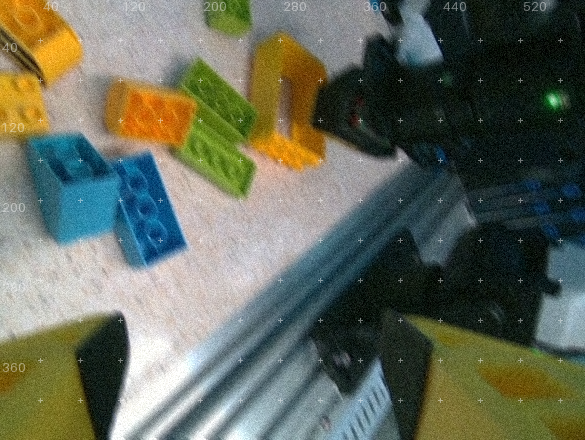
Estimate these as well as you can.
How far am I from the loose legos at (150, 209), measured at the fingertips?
Roughly 0.166 m
